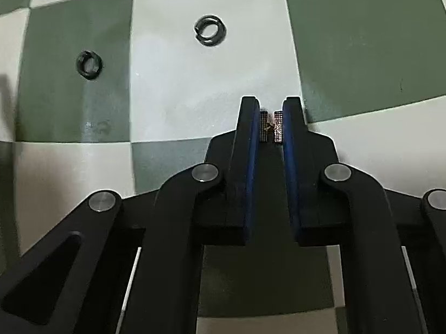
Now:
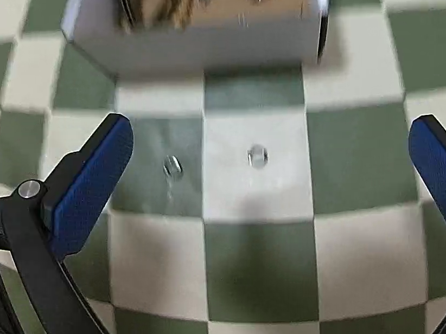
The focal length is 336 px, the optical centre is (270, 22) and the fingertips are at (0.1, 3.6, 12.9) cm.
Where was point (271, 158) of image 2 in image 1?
[232, 32]
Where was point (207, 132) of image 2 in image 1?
[138, 6]
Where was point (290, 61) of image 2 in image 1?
out of view
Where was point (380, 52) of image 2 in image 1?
out of view
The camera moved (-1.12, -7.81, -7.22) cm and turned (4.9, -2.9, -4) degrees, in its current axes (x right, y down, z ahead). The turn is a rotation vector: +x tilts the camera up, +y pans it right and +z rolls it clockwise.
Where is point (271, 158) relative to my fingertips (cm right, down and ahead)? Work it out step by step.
Same point in image 1: (232, 32)
Lens distortion: too large to triangulate
Estimated depth ≈ 22.1 cm
Right of the camera ≈ 0.1 cm
Down from the camera ≈ 9.5 cm
Offset = (right, down, depth) − fingertips = (0.1, 9.5, 22.1) − (0.1, 3.6, 12.9) = (0.0, 5.9, 9.2) cm
Would the fingertips close on that exact spot? no
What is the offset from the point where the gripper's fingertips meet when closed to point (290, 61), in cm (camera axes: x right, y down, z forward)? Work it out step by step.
Same point in image 1: out of view, so can't triangulate
Estimated depth ≈ 25.0 cm
Right of the camera = (x − centre x) × depth ÷ focal length = (290 − 270) × 25.0 ÷ 336 = 1.5 cm
Down from the camera = (y − centre y) × depth ÷ focal length = (61 − 22) × 25.0 ÷ 336 = 2.9 cm
Offset = (right, down, depth) − fingertips = (1.5, 2.9, 25.0) − (0.1, 3.6, 12.9) = (1.4, -0.7, 12.1) cm
Would the fingertips close on that exact spot? no
